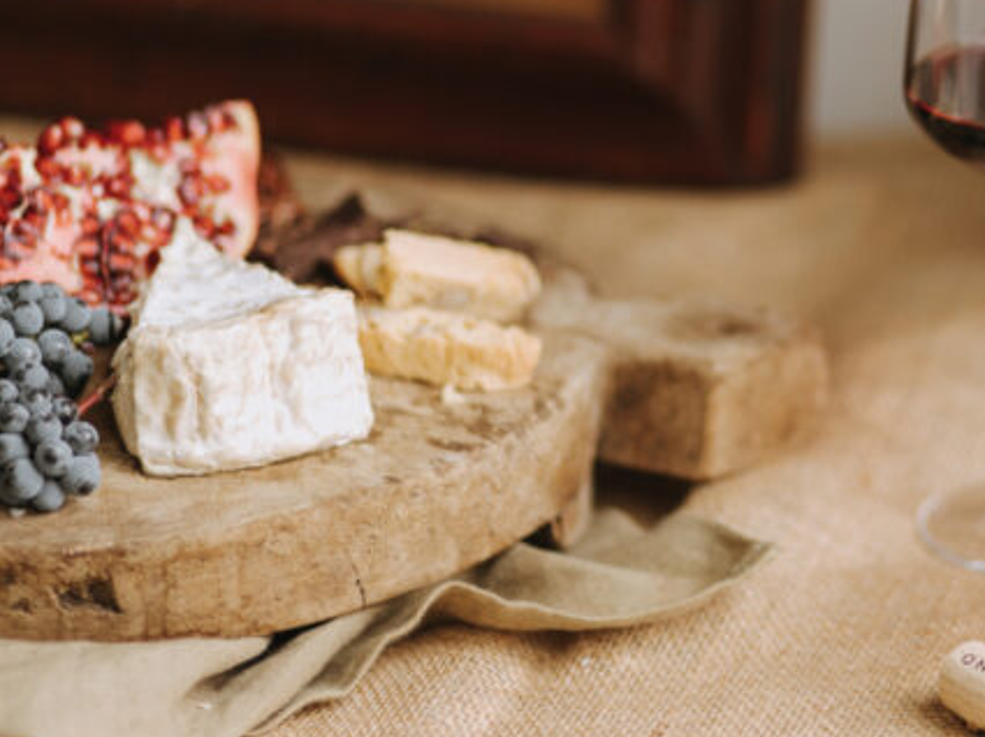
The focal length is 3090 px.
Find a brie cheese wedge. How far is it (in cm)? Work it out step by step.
Position in the image: (237, 367)
Opposite edges: (117, 358), (365, 376)
Size in pixels = √((365 − 117)² + (376 − 358)²) = 249 px
True size ≈ 7.0 cm
Depth = focal length × true size / size in pixels = 3090 × 7.0 / 249 = 86.9 cm
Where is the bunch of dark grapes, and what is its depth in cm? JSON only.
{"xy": [15, 385], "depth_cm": 87.0}
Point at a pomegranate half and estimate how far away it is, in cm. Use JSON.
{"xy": [98, 198], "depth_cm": 94.4}
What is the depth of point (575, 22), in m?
1.17
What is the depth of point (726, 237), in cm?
116.7
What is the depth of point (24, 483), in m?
0.84
